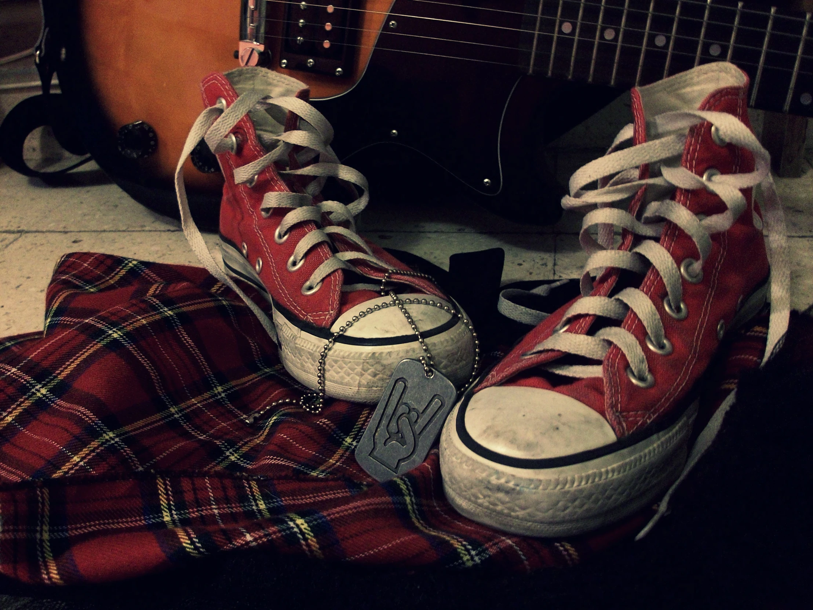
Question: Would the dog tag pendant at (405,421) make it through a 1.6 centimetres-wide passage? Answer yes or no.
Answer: no

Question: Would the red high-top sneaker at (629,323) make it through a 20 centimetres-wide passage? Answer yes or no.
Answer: yes

